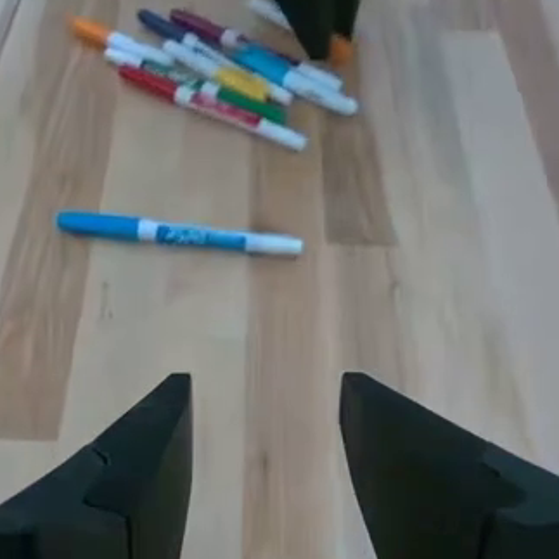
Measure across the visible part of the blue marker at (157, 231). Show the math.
Real size ≈ 13.5 cm
Endpoints: (57, 219), (301, 250)
Size in pixels = √((301 − 57)² + (250 − 219)²) = 246 px
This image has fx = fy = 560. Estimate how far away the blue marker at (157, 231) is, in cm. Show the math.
Depth = focal length × real size ÷ size in pixels = 560 × 13.5 ÷ 246 = 30.7 cm
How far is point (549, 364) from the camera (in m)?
0.274
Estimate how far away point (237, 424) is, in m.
0.264
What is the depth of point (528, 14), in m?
0.401
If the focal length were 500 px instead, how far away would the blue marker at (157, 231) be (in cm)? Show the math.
Depth = focal length × real size ÷ size in pixels = 500 × 13.5 ÷ 246 = 27.4 cm
